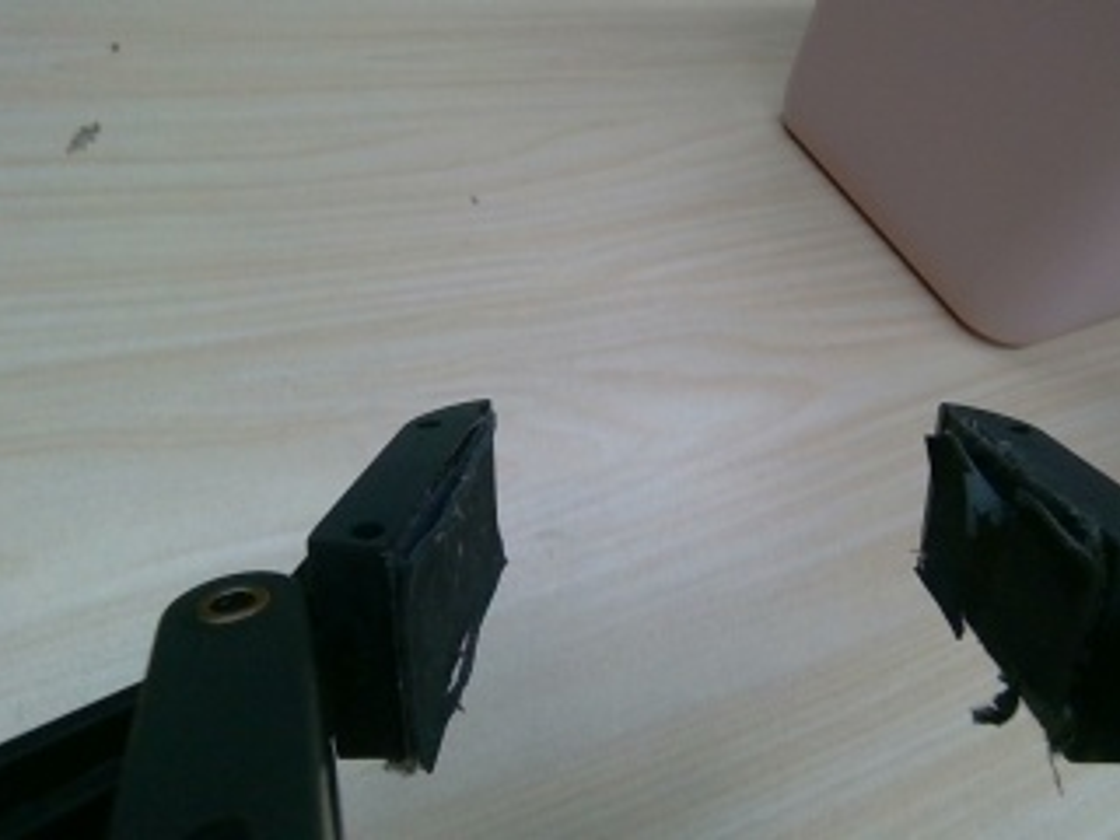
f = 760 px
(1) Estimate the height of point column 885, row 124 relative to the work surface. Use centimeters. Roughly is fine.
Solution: 3
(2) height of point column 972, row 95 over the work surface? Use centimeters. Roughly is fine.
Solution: 6
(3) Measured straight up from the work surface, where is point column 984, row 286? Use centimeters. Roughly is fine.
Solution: 2
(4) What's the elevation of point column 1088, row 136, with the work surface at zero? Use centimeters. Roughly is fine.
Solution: 7
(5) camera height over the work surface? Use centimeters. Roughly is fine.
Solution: 17
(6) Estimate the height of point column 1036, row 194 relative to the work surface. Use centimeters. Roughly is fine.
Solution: 5
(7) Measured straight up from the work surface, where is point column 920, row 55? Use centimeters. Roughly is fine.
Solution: 6
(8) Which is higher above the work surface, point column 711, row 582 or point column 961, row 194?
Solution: point column 961, row 194
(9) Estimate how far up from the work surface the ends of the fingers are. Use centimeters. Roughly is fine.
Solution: 7
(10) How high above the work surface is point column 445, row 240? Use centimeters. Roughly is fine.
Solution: 0
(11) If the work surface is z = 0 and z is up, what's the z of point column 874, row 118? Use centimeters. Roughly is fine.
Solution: 3
